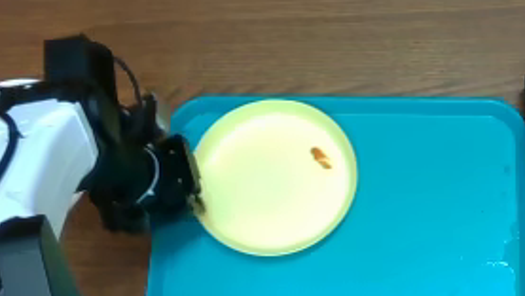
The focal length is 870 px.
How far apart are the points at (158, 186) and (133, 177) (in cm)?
3.7
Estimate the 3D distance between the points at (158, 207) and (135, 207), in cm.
2.1
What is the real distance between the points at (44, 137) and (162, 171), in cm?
22.1
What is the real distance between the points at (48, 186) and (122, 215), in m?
0.271
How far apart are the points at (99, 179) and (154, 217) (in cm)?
9.3
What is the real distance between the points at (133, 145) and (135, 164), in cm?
2.2
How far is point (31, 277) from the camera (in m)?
0.481
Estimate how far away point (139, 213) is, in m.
0.827
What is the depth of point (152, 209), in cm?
82.3
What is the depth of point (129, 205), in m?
0.811
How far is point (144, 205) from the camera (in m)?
0.817
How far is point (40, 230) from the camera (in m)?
0.483
